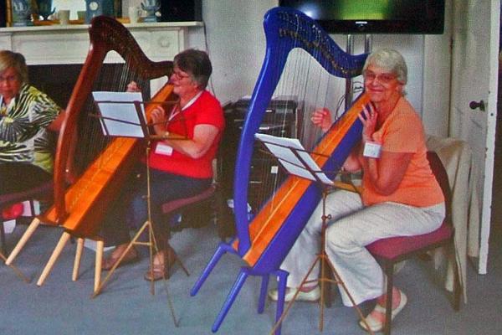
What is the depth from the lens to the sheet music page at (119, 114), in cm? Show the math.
Opposite edges: (92, 92), (144, 137)
True span across the view ≈ 24.7 cm
Apparent span = √((144 − 92)² + (137 − 92)²) = 69 px
Focal length ≈ 680 px
Distance = focal length × true span ÷ apparent span = 680 × 24.7 ÷ 69 = 243.4 cm
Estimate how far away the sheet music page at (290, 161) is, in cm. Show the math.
Opposite edges: (255, 134), (333, 185)
True span across the view ≈ 27.8 cm
Apparent span = √((333 − 255)² + (185 − 134)²) = 93 px
Distance = focal length × true span ÷ apparent span = 680 × 27.8 ÷ 93 = 203.3 cm
